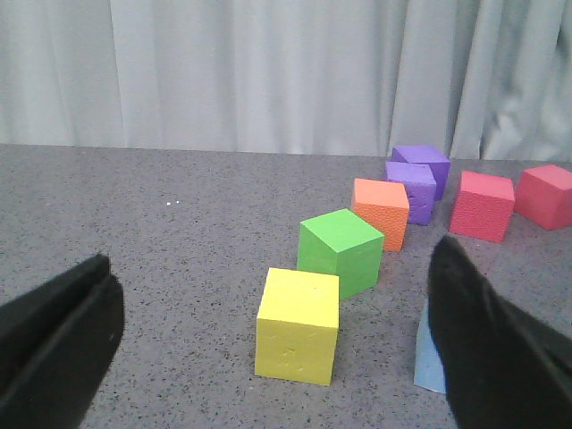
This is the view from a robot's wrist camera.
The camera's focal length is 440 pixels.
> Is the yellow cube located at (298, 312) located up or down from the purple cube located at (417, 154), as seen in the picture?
down
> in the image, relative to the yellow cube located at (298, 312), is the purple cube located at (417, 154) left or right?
right
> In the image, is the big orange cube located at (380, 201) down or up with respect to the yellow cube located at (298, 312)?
up
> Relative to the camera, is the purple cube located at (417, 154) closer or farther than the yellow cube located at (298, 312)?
farther
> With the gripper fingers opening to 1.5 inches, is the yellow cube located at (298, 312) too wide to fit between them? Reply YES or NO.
YES
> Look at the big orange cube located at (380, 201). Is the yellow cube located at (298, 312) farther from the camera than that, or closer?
closer
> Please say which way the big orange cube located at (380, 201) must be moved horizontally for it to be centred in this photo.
left
